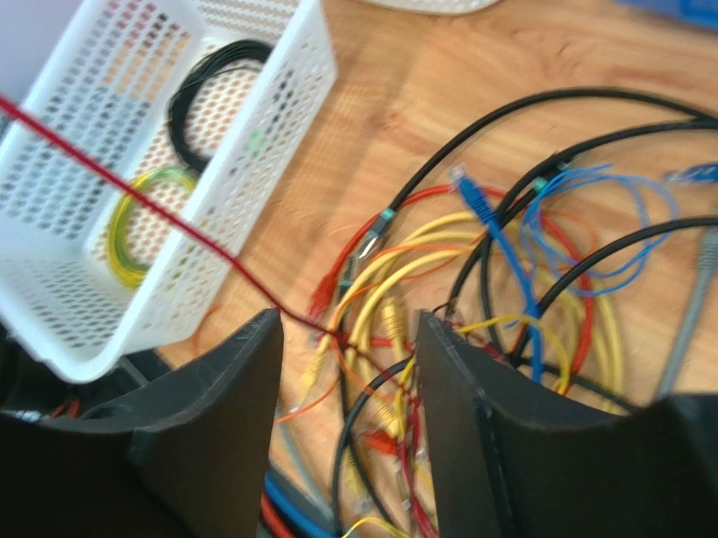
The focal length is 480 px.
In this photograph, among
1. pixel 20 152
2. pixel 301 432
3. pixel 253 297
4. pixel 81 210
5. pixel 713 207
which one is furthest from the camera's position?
pixel 81 210

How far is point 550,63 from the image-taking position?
0.349 m

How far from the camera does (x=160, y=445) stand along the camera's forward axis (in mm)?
57

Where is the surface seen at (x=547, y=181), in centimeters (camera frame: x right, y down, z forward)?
(12.2, -5.6, 31.4)

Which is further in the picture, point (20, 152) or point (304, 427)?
point (20, 152)

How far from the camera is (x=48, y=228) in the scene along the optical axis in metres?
0.475

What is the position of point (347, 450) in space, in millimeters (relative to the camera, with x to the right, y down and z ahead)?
(-8, 126, 333)

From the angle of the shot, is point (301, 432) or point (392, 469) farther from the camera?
point (301, 432)

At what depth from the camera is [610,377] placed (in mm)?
281

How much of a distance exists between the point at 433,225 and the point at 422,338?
0.726 feet

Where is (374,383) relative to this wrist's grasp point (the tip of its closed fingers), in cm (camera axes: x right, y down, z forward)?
(1.3, 5.8, 16.4)

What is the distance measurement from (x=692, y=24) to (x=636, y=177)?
112 millimetres

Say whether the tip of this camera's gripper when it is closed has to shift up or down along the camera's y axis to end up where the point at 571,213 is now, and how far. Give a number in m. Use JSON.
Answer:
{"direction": "up", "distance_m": 0.053}

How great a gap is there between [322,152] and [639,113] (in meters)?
0.235

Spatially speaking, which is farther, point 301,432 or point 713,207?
point 301,432

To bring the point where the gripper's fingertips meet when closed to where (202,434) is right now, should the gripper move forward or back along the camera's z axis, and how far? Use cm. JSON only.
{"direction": "back", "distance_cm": 7.7}

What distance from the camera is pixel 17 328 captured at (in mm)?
354

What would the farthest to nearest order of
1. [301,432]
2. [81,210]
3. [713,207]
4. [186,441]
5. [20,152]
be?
[81,210] → [20,152] → [301,432] → [713,207] → [186,441]

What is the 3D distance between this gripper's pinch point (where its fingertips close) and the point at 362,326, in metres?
0.193

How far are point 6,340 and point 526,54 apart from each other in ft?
1.545

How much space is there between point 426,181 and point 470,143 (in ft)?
0.137

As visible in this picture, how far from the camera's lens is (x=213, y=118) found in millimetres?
474

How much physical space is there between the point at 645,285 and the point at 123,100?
490mm

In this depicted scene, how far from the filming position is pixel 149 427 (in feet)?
0.191

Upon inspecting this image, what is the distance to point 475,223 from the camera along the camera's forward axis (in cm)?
34.1

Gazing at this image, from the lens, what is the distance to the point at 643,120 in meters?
0.312

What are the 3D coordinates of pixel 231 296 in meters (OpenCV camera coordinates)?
(-0.110, 0.024, 0.413)
